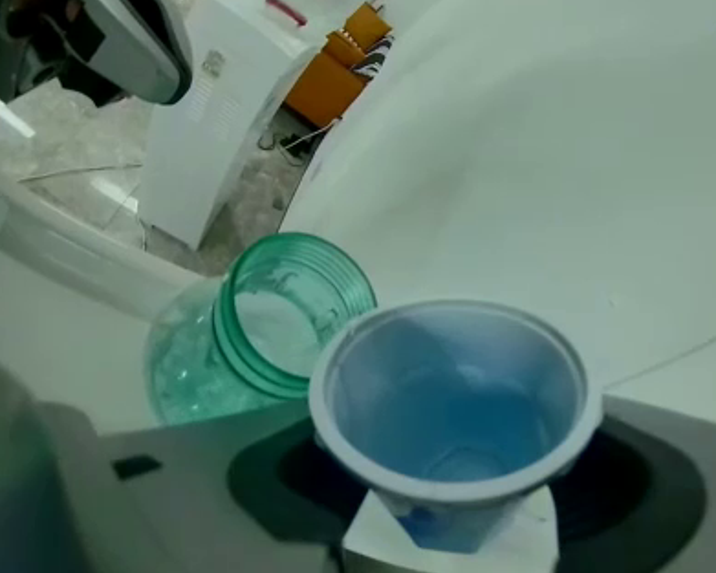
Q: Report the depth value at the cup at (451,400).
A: 11.2 cm or so.
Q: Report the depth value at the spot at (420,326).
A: 11.0 cm or so.
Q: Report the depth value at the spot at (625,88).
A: 11.5 cm or so.
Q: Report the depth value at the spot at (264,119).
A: 77.6 cm or so.
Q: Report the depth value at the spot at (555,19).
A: 22.2 cm or so.
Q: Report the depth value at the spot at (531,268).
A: 15.6 cm or so.
